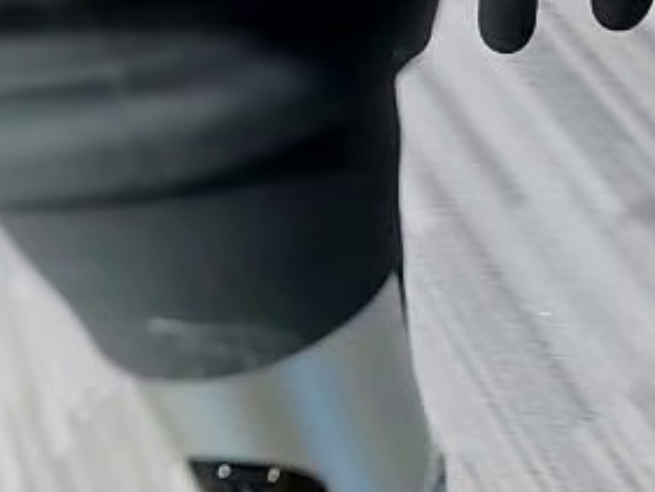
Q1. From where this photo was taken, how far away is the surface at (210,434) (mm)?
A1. 80

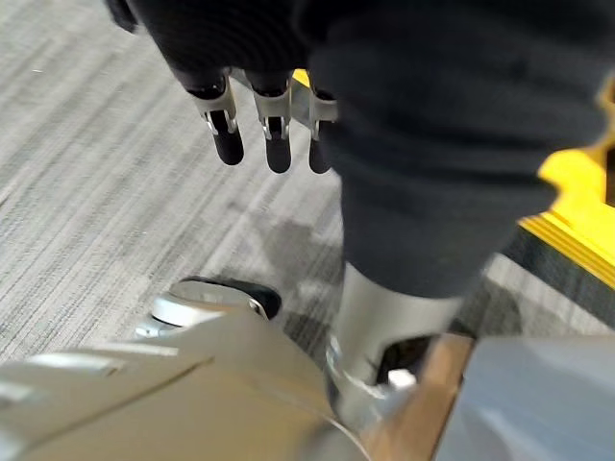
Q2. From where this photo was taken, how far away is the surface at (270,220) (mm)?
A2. 582

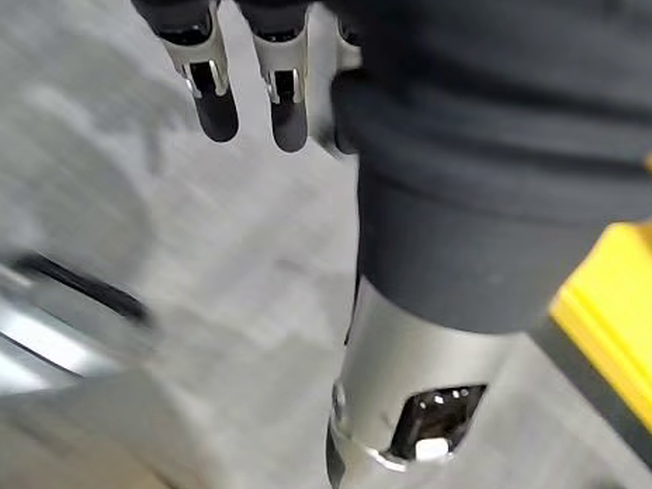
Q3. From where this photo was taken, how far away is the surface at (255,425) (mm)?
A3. 538

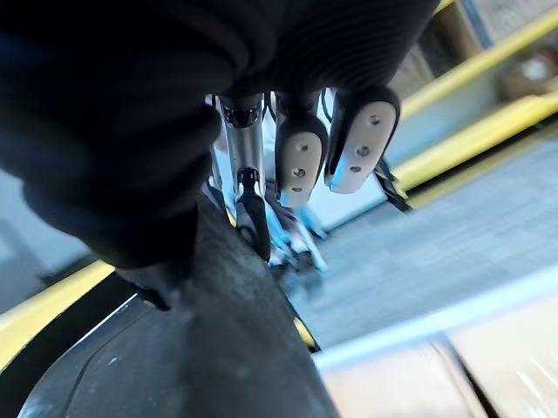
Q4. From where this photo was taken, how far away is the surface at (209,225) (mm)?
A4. 99

